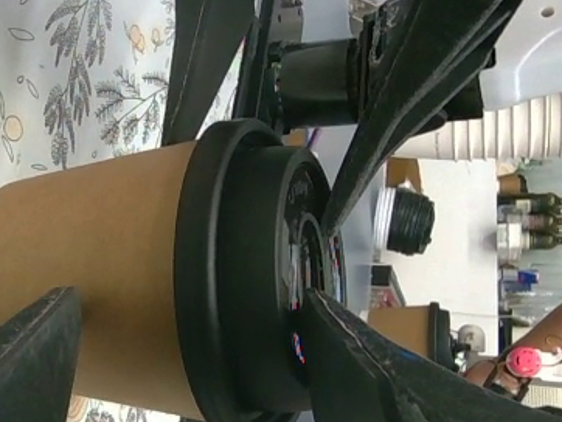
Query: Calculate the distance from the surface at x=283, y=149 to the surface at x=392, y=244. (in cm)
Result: about 76.2 centimeters
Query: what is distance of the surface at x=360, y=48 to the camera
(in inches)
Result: about 17.1 inches
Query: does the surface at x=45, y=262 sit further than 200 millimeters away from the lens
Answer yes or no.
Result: no
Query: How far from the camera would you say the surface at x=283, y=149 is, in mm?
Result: about 161 millimeters
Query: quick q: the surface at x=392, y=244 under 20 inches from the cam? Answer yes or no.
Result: no
